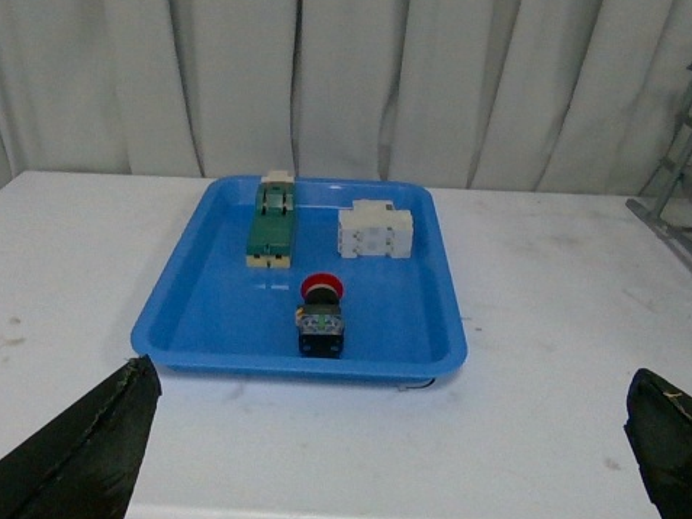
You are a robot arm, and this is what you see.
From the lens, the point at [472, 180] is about 74.0 cm away.
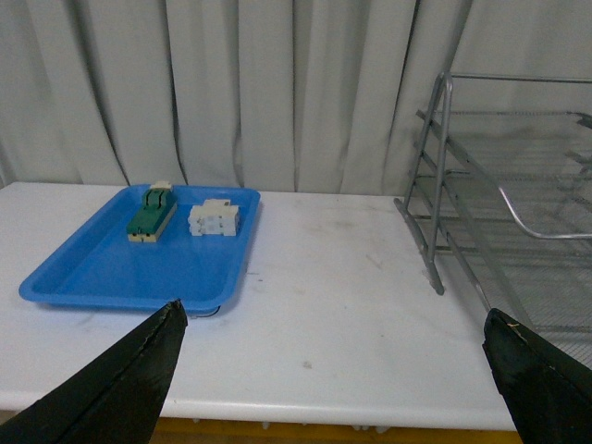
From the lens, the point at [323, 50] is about 58.3 cm away.
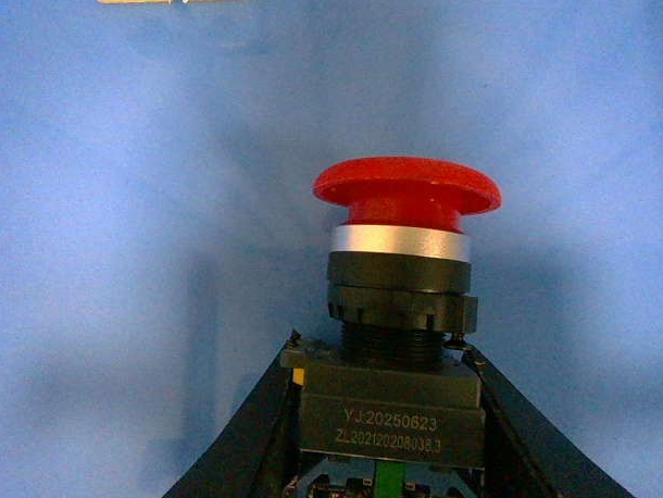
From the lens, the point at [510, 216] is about 11.5 cm away.
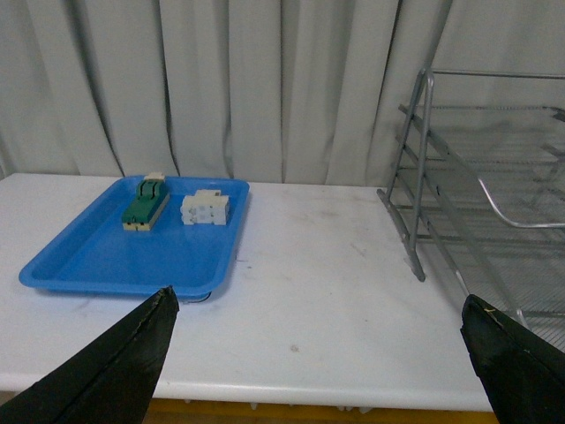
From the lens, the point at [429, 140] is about 48.9 cm away.
